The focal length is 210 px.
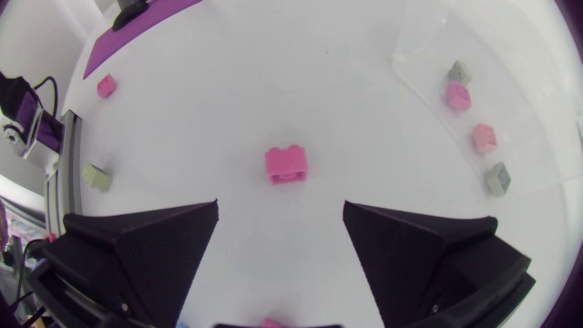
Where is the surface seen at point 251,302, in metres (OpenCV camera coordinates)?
(-0.027, 0.127, 0.142)

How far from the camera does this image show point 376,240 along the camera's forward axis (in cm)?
7.0

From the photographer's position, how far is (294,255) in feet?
0.517

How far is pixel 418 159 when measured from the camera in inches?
7.20

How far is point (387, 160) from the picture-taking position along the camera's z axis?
0.185 m

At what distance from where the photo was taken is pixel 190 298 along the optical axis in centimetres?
14.2

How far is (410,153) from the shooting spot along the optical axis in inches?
7.33

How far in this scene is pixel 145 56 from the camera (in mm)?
279

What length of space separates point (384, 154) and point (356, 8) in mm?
293

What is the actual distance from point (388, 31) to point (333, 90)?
0.604 feet

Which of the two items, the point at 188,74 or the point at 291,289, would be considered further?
the point at 188,74

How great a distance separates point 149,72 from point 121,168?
157 millimetres

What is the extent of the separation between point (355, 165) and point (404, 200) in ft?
0.196

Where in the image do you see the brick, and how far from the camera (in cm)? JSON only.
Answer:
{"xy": [286, 164], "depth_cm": 15.6}

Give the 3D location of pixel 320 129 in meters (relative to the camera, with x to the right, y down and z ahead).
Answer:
(0.036, -0.023, 0.201)

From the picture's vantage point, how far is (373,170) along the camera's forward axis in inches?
7.15

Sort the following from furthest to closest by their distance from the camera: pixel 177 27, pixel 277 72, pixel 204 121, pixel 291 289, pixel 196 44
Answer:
1. pixel 177 27
2. pixel 196 44
3. pixel 277 72
4. pixel 204 121
5. pixel 291 289

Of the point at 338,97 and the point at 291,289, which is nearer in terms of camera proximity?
the point at 291,289
